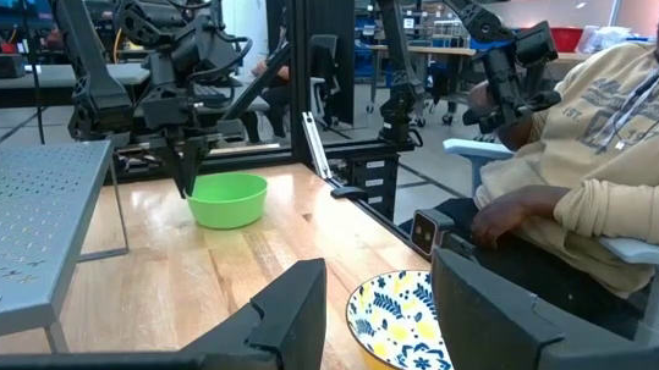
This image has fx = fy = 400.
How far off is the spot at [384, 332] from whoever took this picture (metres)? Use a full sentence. In camera coordinates, the spot at [384, 332] has a depth of 0.326 meters.
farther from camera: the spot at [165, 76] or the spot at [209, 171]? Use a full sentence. Seen from the camera, of the spot at [165, 76] and the spot at [209, 171] the further one is the spot at [209, 171].
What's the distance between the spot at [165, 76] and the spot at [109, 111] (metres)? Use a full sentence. The spot at [109, 111] lies at a distance from the spot at [165, 76] of about 0.090 meters.
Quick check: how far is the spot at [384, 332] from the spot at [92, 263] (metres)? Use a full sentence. The segment joining the spot at [384, 332] and the spot at [92, 263] has a length of 0.343 meters.
